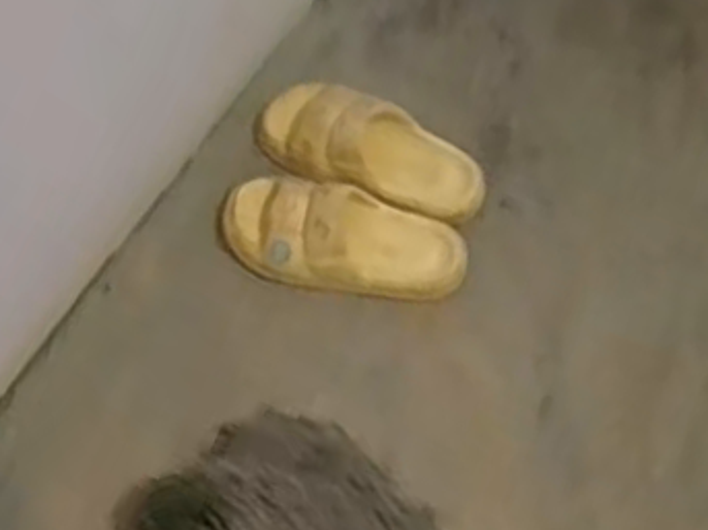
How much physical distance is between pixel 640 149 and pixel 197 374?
0.570 meters

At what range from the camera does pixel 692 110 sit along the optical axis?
1.493 meters

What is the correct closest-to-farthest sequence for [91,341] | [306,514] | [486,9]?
1. [306,514]
2. [91,341]
3. [486,9]

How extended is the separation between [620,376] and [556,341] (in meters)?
0.078

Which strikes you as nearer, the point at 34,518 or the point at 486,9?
the point at 34,518

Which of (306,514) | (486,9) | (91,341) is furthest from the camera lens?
(486,9)

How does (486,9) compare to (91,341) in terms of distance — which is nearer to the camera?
(91,341)

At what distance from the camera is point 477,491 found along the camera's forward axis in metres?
1.319

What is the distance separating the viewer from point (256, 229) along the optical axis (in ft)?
4.596

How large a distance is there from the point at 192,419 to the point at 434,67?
50.6 centimetres

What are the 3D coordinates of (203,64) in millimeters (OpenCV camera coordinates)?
(-157, -208, 1342)

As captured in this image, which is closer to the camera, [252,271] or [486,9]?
[252,271]

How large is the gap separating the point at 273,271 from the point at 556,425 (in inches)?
13.66

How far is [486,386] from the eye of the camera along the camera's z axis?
4.455ft

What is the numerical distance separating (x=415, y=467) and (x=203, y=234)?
34.6 cm

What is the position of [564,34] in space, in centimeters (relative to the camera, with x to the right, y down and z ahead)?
(25.3, -27.7, 153.5)

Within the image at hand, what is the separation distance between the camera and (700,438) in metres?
1.329

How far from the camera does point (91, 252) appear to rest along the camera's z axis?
1346 millimetres

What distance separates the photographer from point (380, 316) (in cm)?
138.8

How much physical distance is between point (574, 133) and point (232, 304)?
1.469 ft

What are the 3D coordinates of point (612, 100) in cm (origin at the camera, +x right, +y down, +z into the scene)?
(30.4, -19.5, 150.4)

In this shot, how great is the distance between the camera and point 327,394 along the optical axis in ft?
4.497

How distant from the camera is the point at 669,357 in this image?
1374mm
